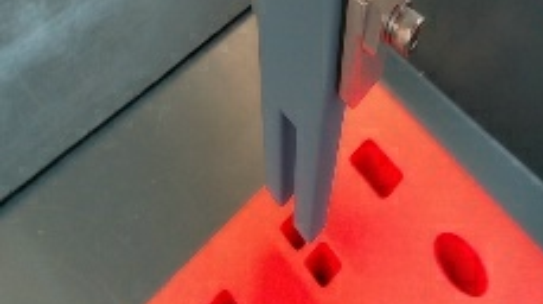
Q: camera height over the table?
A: about 293 millimetres
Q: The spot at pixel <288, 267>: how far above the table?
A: about 49 millimetres
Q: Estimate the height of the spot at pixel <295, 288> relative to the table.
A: about 49 millimetres
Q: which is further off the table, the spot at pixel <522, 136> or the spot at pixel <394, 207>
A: the spot at pixel <394, 207>
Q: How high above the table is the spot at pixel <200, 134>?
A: about 0 millimetres
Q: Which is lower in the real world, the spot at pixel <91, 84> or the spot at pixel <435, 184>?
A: the spot at pixel <91, 84>
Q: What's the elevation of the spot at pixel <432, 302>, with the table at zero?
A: about 50 millimetres
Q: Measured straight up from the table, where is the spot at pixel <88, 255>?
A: about 0 millimetres
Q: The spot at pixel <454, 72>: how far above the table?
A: about 22 millimetres
